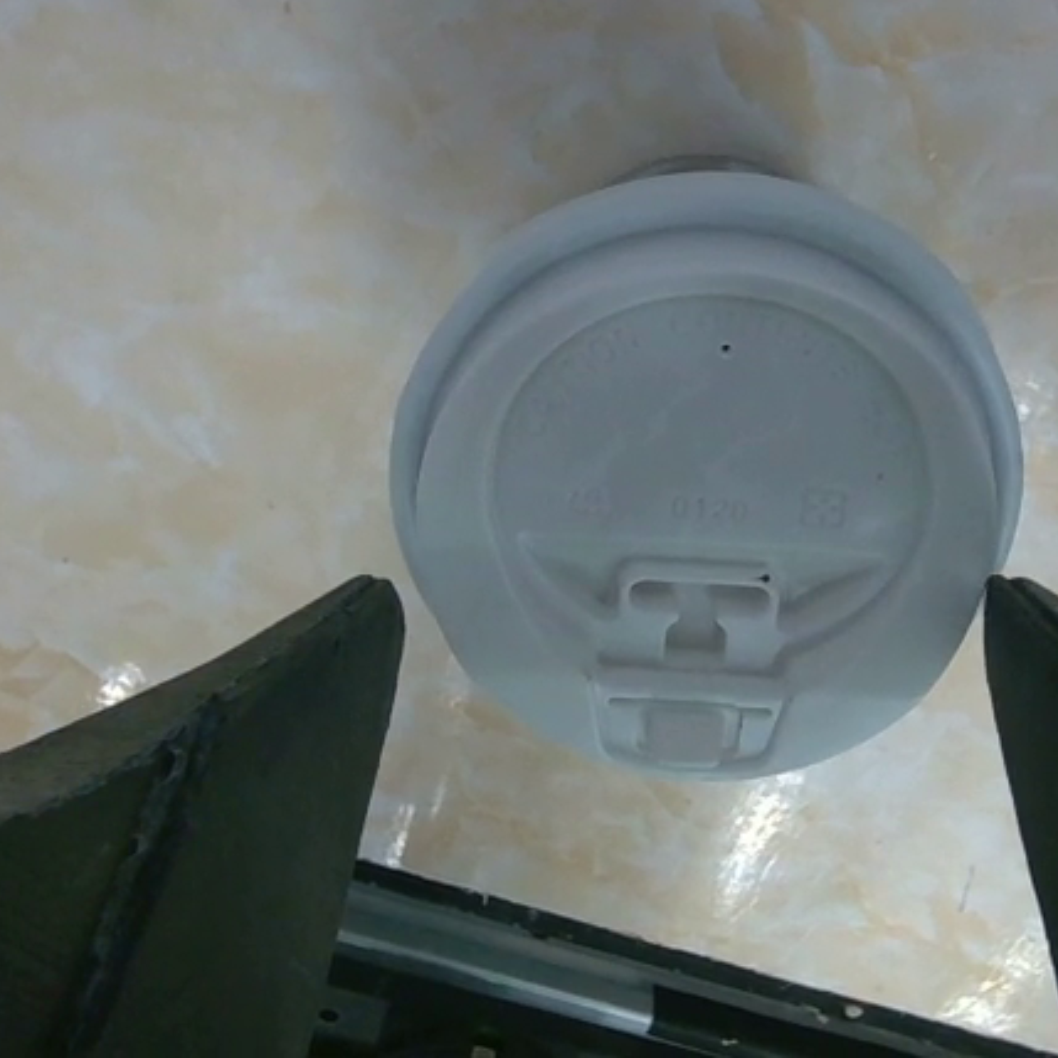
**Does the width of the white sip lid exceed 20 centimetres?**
no

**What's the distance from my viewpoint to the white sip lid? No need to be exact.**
about 14 centimetres

